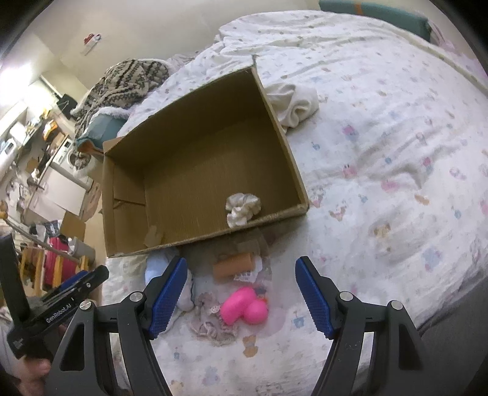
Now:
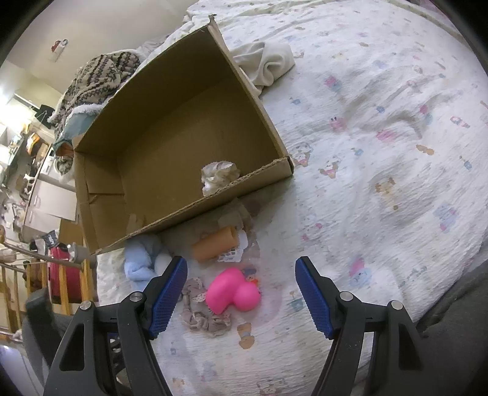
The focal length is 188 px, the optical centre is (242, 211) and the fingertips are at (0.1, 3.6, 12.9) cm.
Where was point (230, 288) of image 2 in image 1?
[244, 304]
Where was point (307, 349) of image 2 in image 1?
[304, 360]
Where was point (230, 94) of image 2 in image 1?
[261, 133]
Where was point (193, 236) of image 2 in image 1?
[213, 255]
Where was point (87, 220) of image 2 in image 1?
[109, 223]
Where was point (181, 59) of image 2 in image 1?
[222, 94]
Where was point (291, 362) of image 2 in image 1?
[289, 369]
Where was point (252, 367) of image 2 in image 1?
[253, 373]
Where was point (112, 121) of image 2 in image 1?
[145, 136]
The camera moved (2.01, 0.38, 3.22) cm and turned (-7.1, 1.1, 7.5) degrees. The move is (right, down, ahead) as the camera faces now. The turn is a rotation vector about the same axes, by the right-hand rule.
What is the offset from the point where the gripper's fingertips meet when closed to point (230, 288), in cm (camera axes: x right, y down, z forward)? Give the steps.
In image 1: (244, 304)
Lens distortion: too large to triangulate
Estimated depth: about 15.3 cm
Right of the camera: about -1.0 cm
Down from the camera: about 6.7 cm
From the fingertips = (right, down, depth) - fingertips = (-1.0, 6.7, 15.3) - (0.1, 3.6, 12.9) = (-1.1, 3.1, 2.4) cm
If I closed now, would that point be between the fingertips? no
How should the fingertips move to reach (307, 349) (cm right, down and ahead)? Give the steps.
In image 1: (304, 360)
Lens distortion: too large to triangulate
Estimated depth: about 11.5 cm
Right of the camera: about 5.2 cm
Down from the camera: about 11.2 cm
From the fingertips = (right, down, depth) - fingertips = (5.2, 11.2, 11.5) - (0.1, 3.6, 12.9) = (5.1, 7.6, -1.4) cm
If I closed now, would that point be between the fingertips? no
